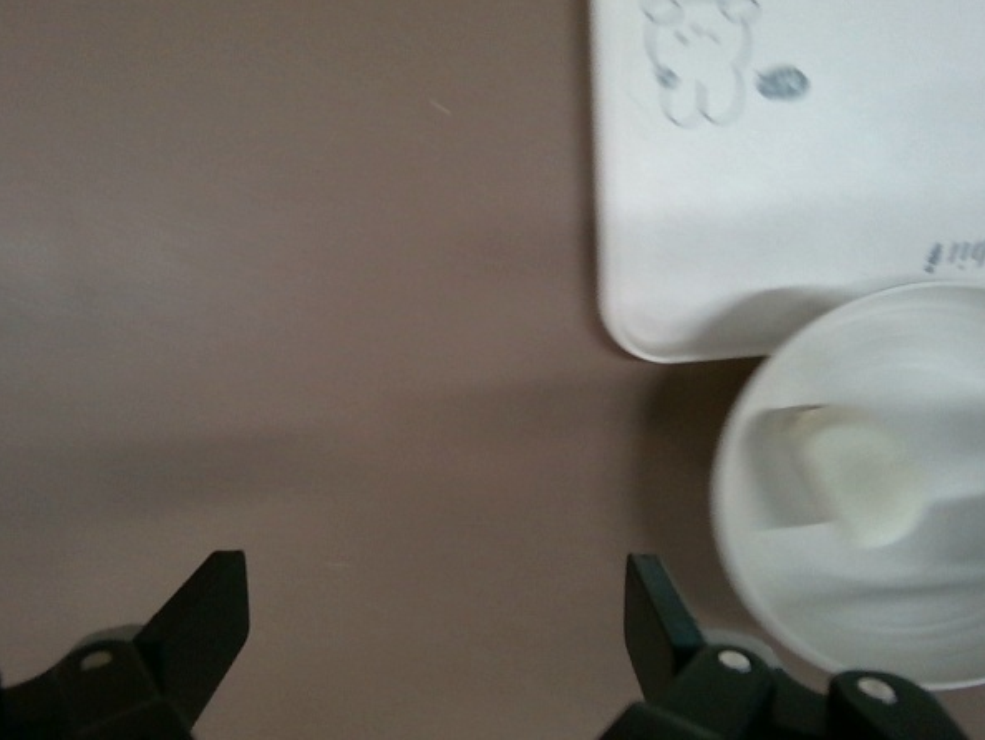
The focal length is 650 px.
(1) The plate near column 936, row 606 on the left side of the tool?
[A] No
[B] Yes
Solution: [A] No
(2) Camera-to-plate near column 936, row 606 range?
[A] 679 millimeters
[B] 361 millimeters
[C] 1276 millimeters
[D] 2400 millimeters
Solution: [B] 361 millimeters
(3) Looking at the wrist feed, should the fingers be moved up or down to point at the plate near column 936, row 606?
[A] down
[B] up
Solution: [A] down
